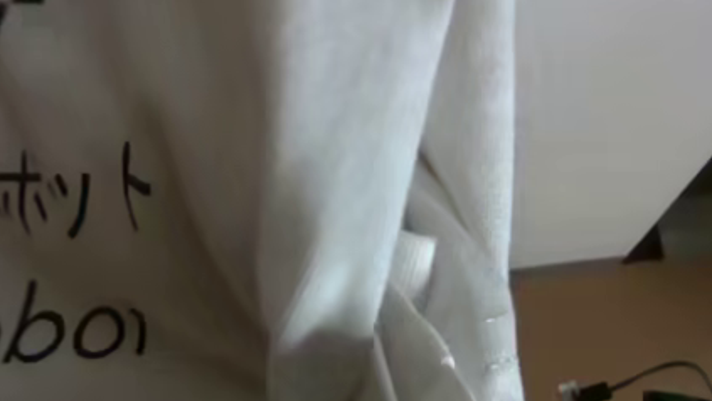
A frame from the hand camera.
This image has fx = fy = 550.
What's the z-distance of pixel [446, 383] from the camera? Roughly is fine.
8 centimetres
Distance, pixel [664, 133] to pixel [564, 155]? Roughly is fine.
9 centimetres
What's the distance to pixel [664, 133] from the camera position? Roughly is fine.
49 centimetres
